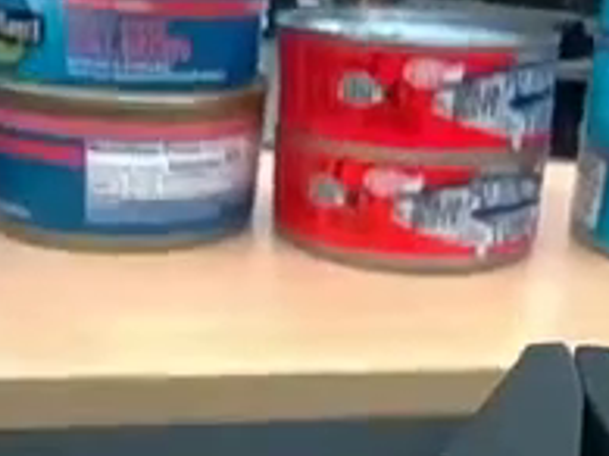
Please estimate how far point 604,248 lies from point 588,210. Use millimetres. They're about 14 millimetres apart.
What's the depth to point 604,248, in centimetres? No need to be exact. Looks like 32 centimetres.
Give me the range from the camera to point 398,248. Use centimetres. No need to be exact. It's roughly 29 centimetres from the lens.
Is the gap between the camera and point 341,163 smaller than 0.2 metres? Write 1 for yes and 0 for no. 0
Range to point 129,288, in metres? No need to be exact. Looks like 0.27 metres.
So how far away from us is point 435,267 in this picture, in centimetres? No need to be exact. Roughly 29 centimetres from the viewpoint.
